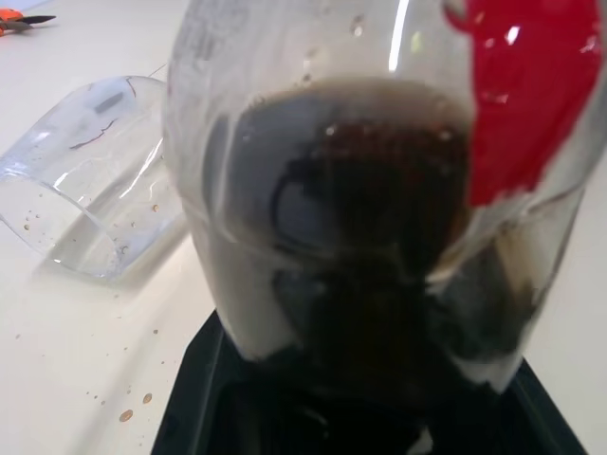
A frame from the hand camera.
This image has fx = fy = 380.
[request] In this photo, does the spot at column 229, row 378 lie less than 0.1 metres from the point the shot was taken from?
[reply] Yes
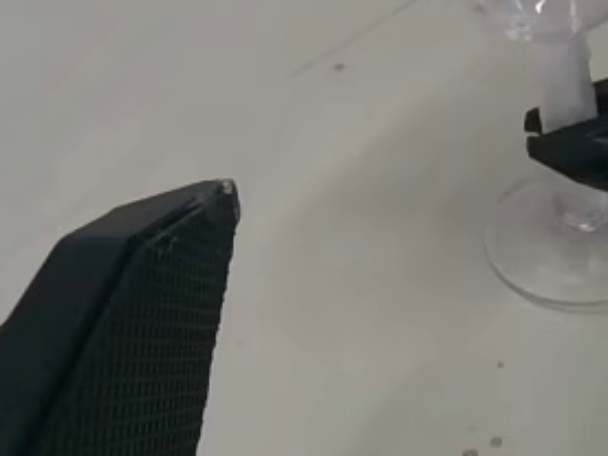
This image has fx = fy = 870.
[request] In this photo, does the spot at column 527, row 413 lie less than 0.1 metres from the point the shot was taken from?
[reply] No
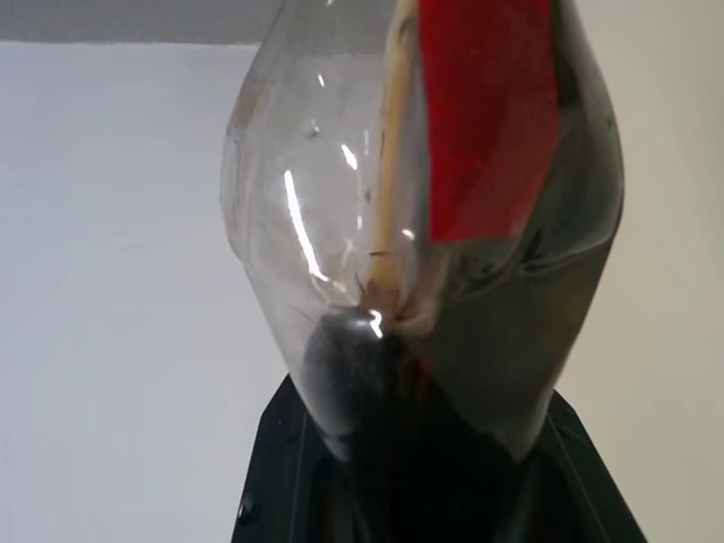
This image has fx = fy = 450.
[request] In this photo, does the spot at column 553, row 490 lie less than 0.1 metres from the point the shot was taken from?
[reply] Yes
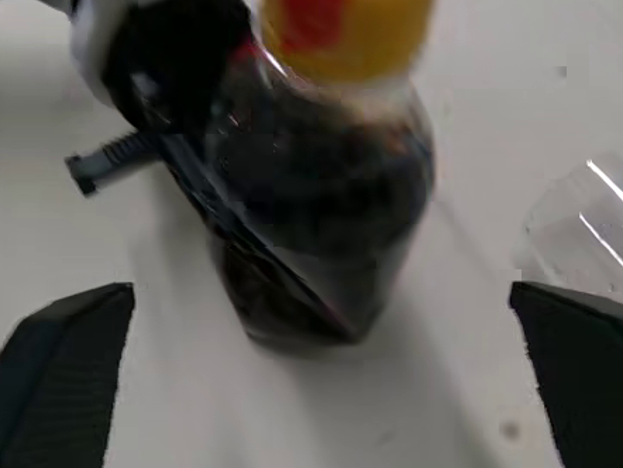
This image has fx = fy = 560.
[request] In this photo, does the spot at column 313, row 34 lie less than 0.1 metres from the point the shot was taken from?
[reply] Yes
